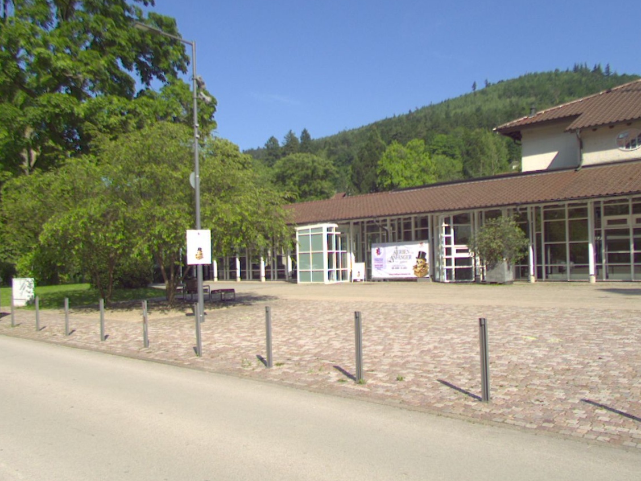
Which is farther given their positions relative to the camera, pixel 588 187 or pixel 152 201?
pixel 588 187

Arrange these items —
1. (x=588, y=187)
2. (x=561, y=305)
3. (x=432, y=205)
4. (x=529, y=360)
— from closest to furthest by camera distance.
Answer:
(x=529, y=360), (x=561, y=305), (x=588, y=187), (x=432, y=205)

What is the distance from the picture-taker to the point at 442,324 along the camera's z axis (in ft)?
40.6

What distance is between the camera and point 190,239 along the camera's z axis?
1434 cm

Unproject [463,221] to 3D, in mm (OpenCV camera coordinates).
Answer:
(7118, -903, 28622)

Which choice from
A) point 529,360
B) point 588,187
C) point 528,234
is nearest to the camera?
point 529,360

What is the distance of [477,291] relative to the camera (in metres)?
21.6

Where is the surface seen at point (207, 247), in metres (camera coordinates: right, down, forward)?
(-2.89, 0.19, 14.43)

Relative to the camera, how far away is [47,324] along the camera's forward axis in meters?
16.7

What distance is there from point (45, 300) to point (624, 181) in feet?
78.7

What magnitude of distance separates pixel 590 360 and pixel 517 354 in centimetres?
103

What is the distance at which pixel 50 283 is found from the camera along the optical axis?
1288 inches

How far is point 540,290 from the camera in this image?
811 inches

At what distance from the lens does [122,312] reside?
19.2m

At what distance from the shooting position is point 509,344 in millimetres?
9646

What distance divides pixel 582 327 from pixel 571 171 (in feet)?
60.5

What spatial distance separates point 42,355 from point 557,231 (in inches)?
1066

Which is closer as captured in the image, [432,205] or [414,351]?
[414,351]

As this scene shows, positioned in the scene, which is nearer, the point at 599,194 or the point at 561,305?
the point at 561,305

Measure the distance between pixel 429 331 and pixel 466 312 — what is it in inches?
125

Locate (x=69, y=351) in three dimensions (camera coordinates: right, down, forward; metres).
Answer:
(-5.12, 2.20, 11.34)

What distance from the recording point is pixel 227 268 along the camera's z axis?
60.5 ft

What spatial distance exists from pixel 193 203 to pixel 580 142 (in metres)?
19.4
